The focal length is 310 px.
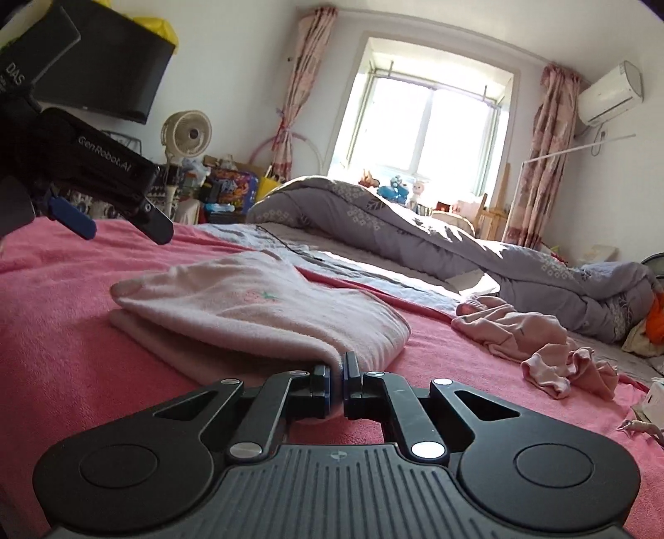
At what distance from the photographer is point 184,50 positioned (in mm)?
1353

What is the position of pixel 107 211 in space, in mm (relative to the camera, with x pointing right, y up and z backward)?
(-1086, 353, -1136)

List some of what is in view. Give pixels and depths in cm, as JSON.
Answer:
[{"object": "folded pink garment", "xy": [257, 315], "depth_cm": 18.0}]

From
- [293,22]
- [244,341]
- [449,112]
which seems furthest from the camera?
[449,112]

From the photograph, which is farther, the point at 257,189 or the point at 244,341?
the point at 257,189

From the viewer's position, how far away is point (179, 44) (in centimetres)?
128.4

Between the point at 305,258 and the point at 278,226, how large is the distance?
1.445 feet

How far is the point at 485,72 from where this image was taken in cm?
226.3

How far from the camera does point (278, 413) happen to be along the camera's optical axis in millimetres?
71

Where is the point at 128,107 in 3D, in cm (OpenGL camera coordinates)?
(-109.5, 93.6, -114.8)

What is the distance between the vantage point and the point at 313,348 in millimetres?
144

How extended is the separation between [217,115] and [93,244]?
218.8cm

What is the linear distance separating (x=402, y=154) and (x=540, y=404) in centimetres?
329.1

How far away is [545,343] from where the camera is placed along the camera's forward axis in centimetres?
41.6

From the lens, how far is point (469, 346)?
42.0cm

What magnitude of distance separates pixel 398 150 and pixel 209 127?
2283 mm

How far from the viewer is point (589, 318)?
0.839 meters

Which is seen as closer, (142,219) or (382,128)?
(142,219)
